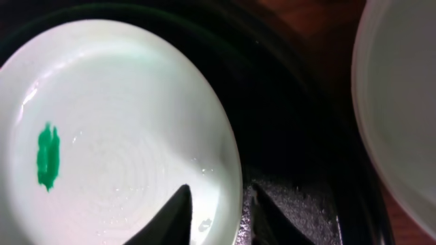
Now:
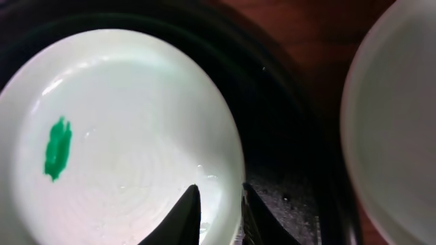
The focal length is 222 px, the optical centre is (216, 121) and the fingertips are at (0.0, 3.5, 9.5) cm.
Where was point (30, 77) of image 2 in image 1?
[8, 83]
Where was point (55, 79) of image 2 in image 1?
[34, 84]
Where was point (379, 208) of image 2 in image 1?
[407, 190]
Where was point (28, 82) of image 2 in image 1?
[7, 89]
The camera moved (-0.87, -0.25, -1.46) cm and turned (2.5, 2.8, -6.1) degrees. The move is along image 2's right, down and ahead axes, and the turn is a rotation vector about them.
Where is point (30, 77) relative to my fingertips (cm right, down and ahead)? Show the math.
In image 1: (8, 83)
Lens distortion: small
Corrected for the turn = (8, 83) rotated by (-2.5, -2.8, 6.1) degrees = (-6, 68)
Disparity in x = -6 - 30 = -36 px
Pixels from centre = -6 - 216 = -222 px
Depth = (focal length * move right - pixels from centre * move ahead) / disparity = (222 * (-0.87) - (-222) * (-1.46)) / (-36) = (-193.14 - 324.12) / (-36) = -517.26 / (-36) = 14.4 cm
Right of the camera = (x - centre x) * depth / focal length = (30 - 216) * 14.4 / 222 = -12.1 cm
Down from the camera = (y - centre y) * depth / focal length = (77 - 121) * 14.4 / 222 = -2.9 cm
From the fingertips = (right, down, depth) - fingertips = (-12.1, -2.9, 14.4) - (0.0, 3.5, 9.5) = (-12.1, -6.4, 4.9) cm
Between the fingers? no
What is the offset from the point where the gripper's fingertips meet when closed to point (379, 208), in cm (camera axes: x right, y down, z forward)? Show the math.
In image 1: (407, 190)
Lens distortion: small
Corrected for the turn = (407, 190) rotated by (-2.5, -2.8, 6.1) degrees = (383, 217)
Disparity in y = 217 - 208 = 9 px, too small to triangulate
Depth ≈ 12.2 cm
Right of the camera ≈ 9.1 cm
Down from the camera ≈ 4.9 cm
From the fingertips = (right, down, depth) - fingertips = (9.1, 4.9, 12.2) - (0.0, 3.5, 9.5) = (9.1, 1.4, 2.7) cm
Between the fingers? no
